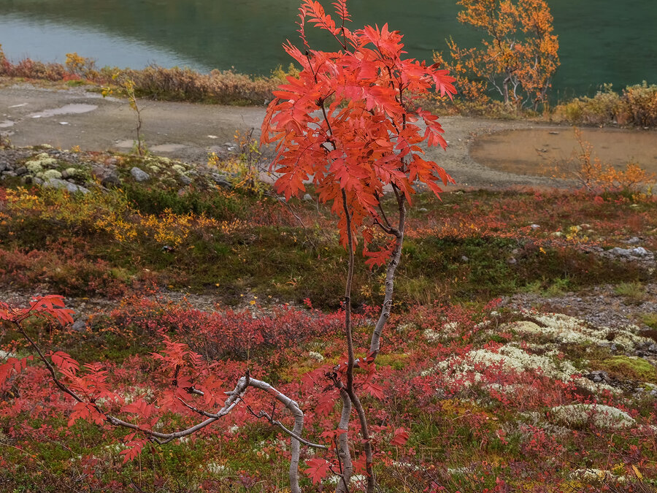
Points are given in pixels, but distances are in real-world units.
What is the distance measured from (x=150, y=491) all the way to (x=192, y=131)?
22605 mm

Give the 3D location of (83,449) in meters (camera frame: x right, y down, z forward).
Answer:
(-2.58, 2.13, 6.32)

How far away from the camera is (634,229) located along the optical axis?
17074mm

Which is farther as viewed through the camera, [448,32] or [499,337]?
[448,32]

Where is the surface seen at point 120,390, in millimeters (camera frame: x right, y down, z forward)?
(-2650, 1835, 7655)

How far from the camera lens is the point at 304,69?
11.8ft

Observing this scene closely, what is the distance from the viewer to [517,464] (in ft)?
20.0

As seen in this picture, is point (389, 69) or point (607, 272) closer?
point (389, 69)

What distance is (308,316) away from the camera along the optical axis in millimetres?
11679

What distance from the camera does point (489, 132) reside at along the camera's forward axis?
29081 mm

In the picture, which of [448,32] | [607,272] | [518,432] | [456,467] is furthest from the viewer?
[448,32]

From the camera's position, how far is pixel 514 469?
585 cm

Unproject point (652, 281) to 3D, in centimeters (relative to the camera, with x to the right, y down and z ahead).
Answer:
(712, 77, 1308)

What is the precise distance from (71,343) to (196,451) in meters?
5.23

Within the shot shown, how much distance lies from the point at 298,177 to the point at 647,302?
10986 mm

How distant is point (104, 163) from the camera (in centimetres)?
1908

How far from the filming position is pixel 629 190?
2129cm

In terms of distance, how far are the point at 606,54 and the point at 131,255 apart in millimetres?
47137

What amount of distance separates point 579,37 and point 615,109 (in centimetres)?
2691

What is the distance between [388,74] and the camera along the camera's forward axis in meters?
3.96

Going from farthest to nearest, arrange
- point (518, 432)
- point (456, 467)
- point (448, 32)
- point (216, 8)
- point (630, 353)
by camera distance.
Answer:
point (216, 8)
point (448, 32)
point (630, 353)
point (518, 432)
point (456, 467)

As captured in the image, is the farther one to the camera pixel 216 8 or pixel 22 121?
pixel 216 8

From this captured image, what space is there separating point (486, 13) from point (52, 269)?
32.5 metres
